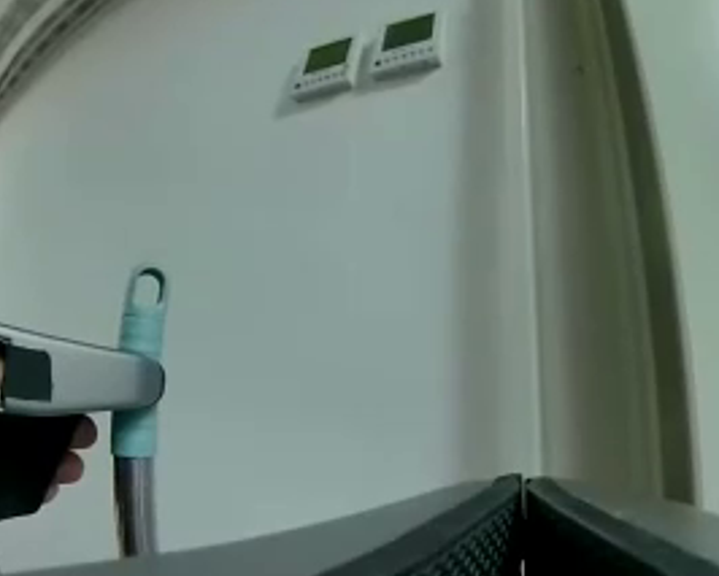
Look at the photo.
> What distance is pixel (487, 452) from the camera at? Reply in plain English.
The z-distance from the camera to pixel (487, 452) is 29.8 centimetres.
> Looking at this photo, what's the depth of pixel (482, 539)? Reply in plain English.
In this image, the depth of pixel (482, 539) is roughly 7.9 centimetres.
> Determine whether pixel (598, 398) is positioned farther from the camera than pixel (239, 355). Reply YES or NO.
NO
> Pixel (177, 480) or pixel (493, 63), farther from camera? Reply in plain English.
Of pixel (177, 480) and pixel (493, 63), the one sitting further away is pixel (177, 480).
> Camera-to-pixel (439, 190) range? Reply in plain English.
Seen from the camera, pixel (439, 190) lies at a depth of 38.1 centimetres.
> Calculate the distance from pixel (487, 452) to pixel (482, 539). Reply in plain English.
The real-world distance between pixel (487, 452) and pixel (482, 539) is approximately 24.2 centimetres.
